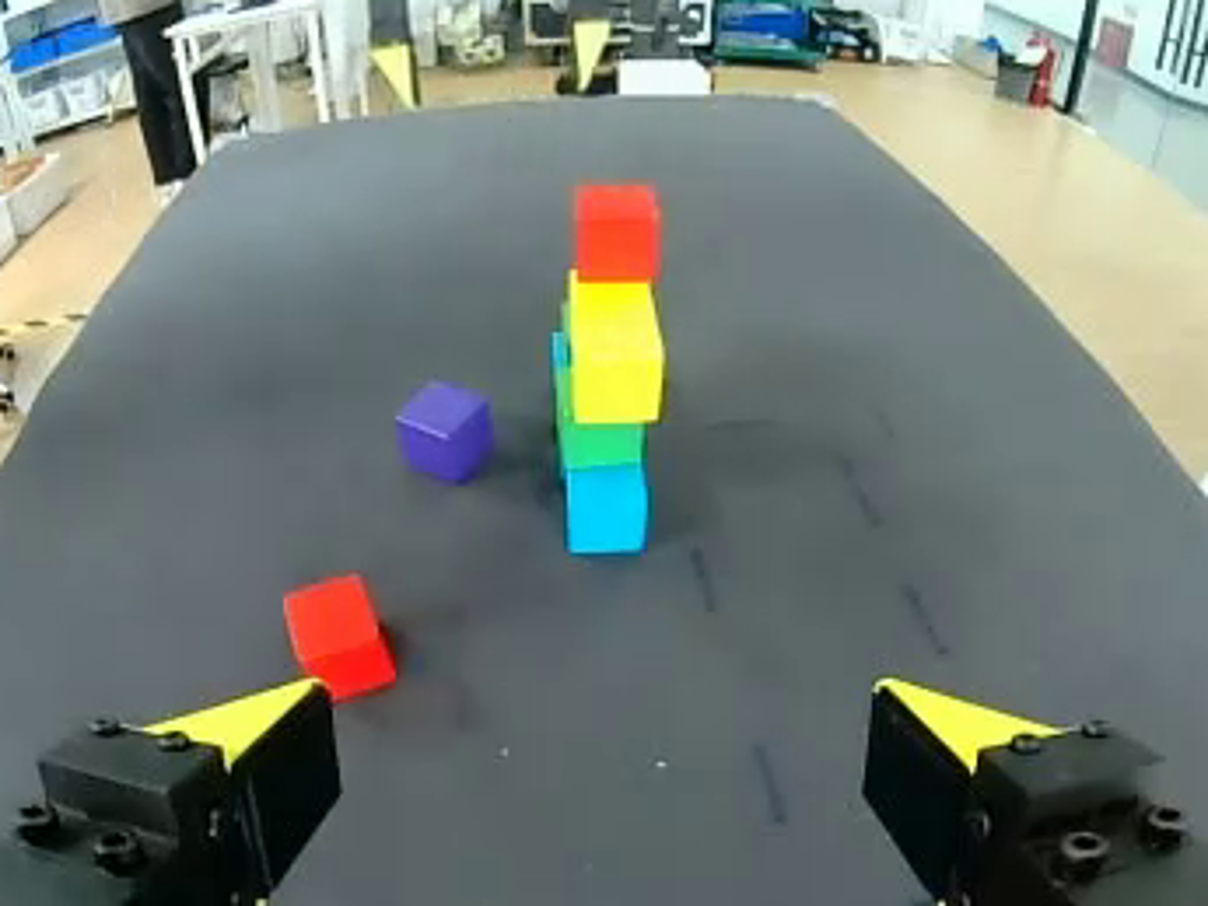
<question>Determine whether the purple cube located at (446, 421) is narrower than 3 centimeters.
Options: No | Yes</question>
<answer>No</answer>
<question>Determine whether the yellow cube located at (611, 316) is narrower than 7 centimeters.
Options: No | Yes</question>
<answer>Yes</answer>
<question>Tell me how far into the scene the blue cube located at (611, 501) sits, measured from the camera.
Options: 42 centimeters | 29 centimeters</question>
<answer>29 centimeters</answer>
